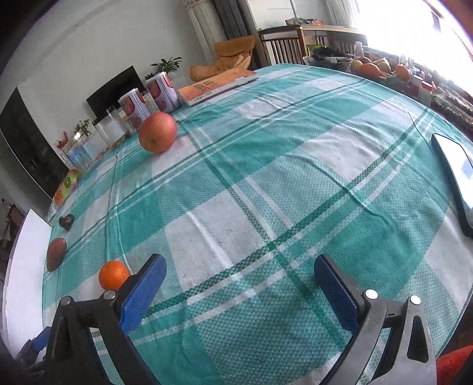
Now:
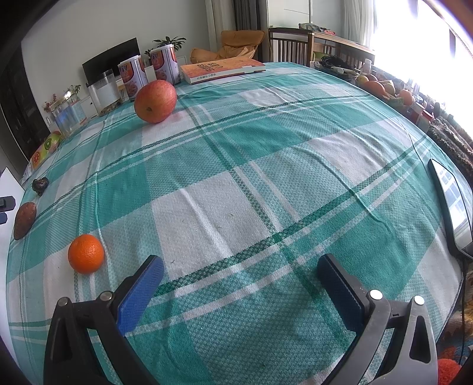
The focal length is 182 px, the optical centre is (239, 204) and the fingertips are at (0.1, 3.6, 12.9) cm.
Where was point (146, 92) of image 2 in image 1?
[147, 126]
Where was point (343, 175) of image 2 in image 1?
[337, 174]
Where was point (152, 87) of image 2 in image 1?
[152, 120]
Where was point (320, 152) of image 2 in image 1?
[312, 154]
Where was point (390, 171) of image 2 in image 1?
[389, 158]
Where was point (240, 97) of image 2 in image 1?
[235, 112]
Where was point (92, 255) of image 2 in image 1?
[119, 277]
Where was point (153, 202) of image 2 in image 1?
[166, 227]
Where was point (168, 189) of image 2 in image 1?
[178, 214]
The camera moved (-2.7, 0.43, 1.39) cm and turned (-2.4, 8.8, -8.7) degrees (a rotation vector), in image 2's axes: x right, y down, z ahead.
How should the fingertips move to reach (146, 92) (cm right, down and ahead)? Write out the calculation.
In image 1: (147, 126)
Lens distortion: too large to triangulate
Depth: about 19.8 cm
Right of the camera: about -13.2 cm
Down from the camera: about -15.8 cm
Offset = (right, down, depth) - fingertips = (-13.2, -15.8, 19.8) - (0.1, 3.6, 12.9) = (-13.3, -19.4, 6.9) cm
Would the fingertips close on that exact spot? no
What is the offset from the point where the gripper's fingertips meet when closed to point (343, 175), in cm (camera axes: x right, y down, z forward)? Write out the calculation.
In image 1: (337, 174)
Lens distortion: too large to triangulate
Depth: about 15.1 cm
Right of the camera: about 9.9 cm
Down from the camera: about -2.7 cm
Offset = (right, down, depth) - fingertips = (9.9, -2.7, 15.1) - (0.1, 3.6, 12.9) = (9.8, -6.3, 2.2) cm
Would the fingertips close on that exact spot? no
